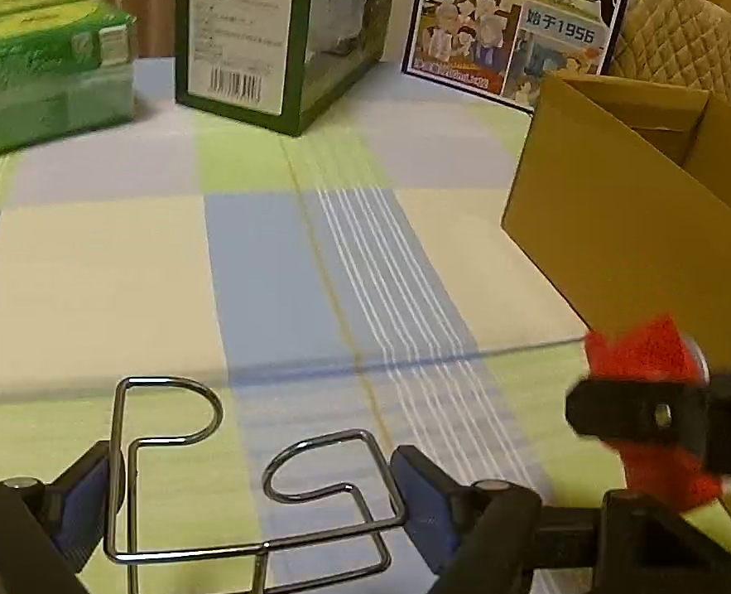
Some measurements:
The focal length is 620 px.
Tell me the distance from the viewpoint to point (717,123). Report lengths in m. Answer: 0.470 meters
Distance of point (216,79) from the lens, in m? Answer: 0.504 meters
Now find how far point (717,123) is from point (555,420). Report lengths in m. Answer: 0.334 meters
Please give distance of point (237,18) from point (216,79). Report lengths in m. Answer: 0.062 meters
